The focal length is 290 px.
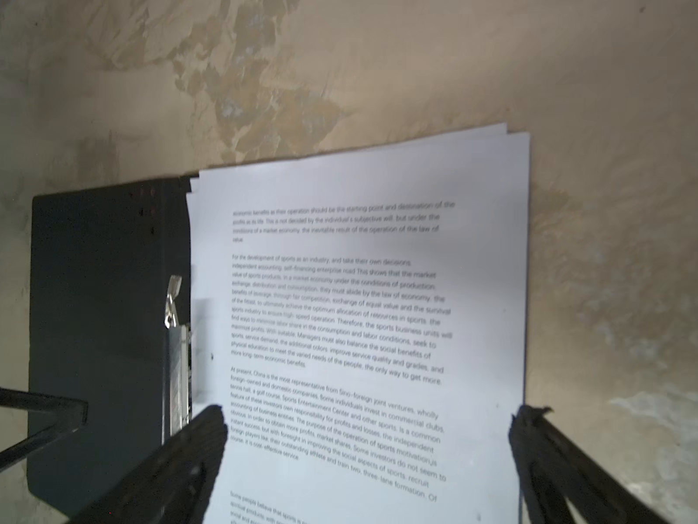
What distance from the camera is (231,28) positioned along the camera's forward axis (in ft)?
0.71

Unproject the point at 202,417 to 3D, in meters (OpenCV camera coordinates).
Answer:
(-0.042, 0.042, 0.089)

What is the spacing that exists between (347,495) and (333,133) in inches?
7.94

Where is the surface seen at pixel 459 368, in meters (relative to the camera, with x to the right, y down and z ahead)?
(0.056, 0.051, 0.147)

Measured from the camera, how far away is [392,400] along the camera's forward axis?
0.16 meters

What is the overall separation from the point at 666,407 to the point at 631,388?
0.041 feet

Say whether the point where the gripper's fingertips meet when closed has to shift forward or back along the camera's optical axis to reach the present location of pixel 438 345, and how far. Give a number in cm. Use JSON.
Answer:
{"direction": "forward", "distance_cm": 5.7}

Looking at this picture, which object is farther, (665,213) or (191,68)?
(191,68)

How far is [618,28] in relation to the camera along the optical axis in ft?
0.39

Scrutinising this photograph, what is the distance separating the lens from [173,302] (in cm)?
24.3

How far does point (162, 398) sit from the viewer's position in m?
0.25

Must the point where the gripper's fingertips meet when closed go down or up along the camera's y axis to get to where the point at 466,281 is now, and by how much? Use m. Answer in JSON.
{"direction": "up", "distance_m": 0.041}

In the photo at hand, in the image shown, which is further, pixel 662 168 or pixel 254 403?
pixel 254 403

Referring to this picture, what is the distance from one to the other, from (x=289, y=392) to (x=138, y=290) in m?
0.17

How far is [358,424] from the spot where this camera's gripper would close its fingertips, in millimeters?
87

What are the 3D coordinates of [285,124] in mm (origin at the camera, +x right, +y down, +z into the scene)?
(-41, -84, 196)

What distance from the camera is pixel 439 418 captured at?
0.15m

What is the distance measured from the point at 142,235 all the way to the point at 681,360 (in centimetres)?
35.0

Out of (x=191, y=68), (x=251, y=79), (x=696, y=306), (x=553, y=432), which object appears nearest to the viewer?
(x=553, y=432)

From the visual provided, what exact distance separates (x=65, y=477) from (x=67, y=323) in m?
0.15

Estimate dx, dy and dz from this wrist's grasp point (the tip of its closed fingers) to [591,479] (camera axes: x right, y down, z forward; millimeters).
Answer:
(48, -5, -32)

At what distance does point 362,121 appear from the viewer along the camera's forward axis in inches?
6.74

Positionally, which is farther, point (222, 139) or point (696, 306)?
point (222, 139)

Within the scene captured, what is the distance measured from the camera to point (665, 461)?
0.11 metres

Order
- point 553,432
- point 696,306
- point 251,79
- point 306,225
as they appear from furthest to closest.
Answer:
1. point 251,79
2. point 306,225
3. point 696,306
4. point 553,432

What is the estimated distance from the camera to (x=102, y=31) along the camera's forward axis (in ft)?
0.97

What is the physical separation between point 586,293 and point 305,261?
0.15 meters
